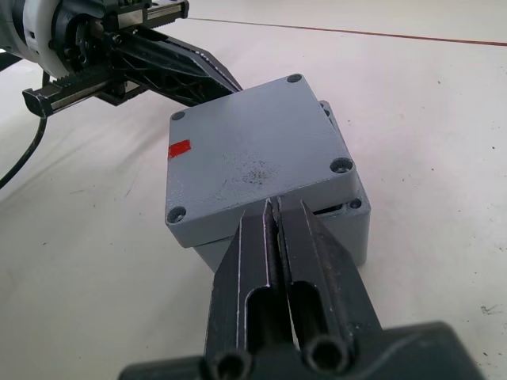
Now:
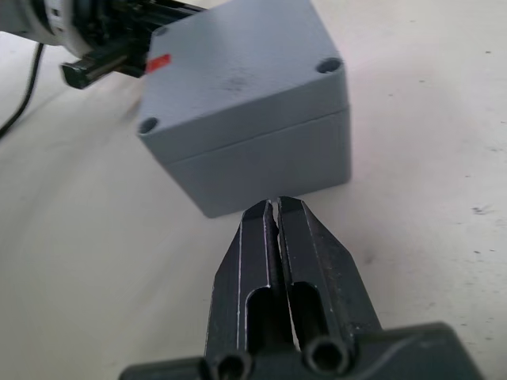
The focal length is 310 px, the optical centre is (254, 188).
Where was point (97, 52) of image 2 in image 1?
moved
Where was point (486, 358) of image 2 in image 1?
out of view
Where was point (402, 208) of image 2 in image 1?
hidden
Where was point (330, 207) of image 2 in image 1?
hidden
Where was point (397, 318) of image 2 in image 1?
out of view
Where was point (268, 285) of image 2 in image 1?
on the gripper
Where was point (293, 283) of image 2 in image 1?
on the gripper
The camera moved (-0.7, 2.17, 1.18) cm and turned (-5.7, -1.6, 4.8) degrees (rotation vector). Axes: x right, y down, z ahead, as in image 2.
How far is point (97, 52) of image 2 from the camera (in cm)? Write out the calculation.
Match in image 1: it moved, so can't triangulate
Estimated depth ≈ 16.8 cm
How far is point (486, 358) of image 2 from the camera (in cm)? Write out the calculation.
Match in image 1: out of view, so can't triangulate
Estimated depth ≈ 8.7 cm
